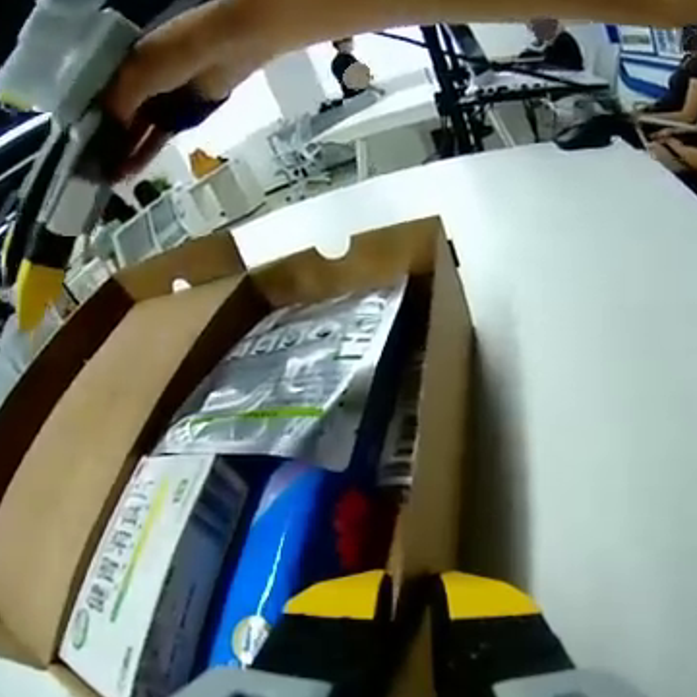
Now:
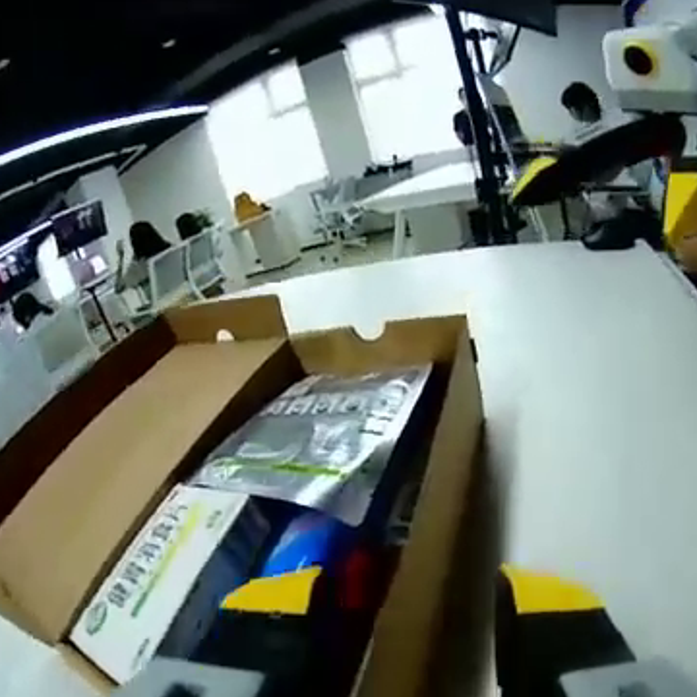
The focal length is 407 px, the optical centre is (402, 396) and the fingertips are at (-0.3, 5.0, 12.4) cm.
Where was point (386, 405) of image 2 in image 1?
[362, 325]
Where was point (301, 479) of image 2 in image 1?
[272, 425]
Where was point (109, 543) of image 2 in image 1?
[82, 539]
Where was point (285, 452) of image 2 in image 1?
[253, 396]
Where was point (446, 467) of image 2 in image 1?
[434, 387]
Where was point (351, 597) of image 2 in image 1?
[347, 554]
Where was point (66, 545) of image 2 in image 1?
[45, 550]
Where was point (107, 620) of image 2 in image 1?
[90, 630]
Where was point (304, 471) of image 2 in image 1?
[276, 415]
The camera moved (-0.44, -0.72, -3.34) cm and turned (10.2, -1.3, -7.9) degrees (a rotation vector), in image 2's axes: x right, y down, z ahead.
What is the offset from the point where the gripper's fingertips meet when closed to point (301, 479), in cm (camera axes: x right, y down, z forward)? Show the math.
Same point in image 1: (272, 425)
Lens distortion: small
Corrected for the turn = (272, 425) rotated by (-10.2, 1.3, 7.9) degrees = (271, 481)
Disparity in x = 271 - 301 = -30 px
Pixels from centre = 271 - 402 = -131 px
Depth = (focal length * move right - pixels from centre * move ahead) / disparity = (407 * (-0.44) - (-131) * (-3.34)) / (-30) = (-179.08 - 437.54) / (-30) = -616.62 / (-30) = 20.6 cm
Right of the camera ~ -5.3 cm
Down from the camera ~ 4.3 cm
From the fingertips = (right, down, depth) - fingertips = (-5.3, 4.3, 20.6) - (-0.3, 5.0, 12.4) = (-5.0, -0.7, 8.2) cm
Between the fingers? no
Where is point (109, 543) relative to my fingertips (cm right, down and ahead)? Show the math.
Same point in image 1: (82, 539)
Lens distortion: too large to triangulate
Depth ~ 16.7 cm
Right of the camera ~ -15.8 cm
Down from the camera ~ 7.9 cm
From the fingertips = (right, down, depth) - fingertips = (-15.8, 7.9, 16.7) - (-0.3, 5.0, 12.4) = (-15.5, 2.9, 4.3) cm
Between the fingers? no
